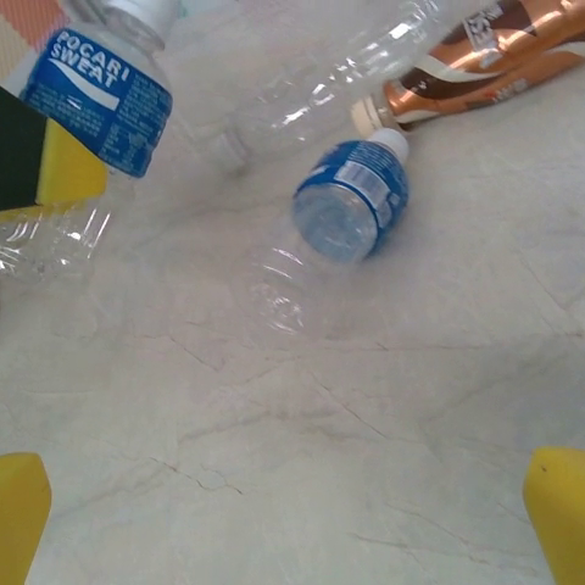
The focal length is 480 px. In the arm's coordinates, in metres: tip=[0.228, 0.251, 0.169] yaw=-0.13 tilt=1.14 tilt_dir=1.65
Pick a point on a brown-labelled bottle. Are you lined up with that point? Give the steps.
Brown-labelled bottle: at (502, 49)
Going straight down, the gripper lands at: (441, 567)
Error right in the picture ≈ 0.102 m
Error up in the picture ≈ 0.262 m
Picture right, in the arm's axes = (cos(yaw), sin(yaw)) = (cos(-0.13), sin(-0.13)) = (0.992, -0.130)
Picture up, in the arm's axes = (-sin(yaw), cos(yaw)) = (0.130, 0.992)
Move = error right · picture right + error up · picture up = 0.102 · (0.992, -0.130) + 0.262 · (0.130, 0.992) = (0.135, 0.247) m
New position = tip + move = (0.228, 0.251) + (0.135, 0.247) = (0.363, 0.498) m
Length of the move = √(0.135² + 0.247²) = 0.281 m
Lined up (within 0.02 m)? 0.281 ≥ 0.02, so no
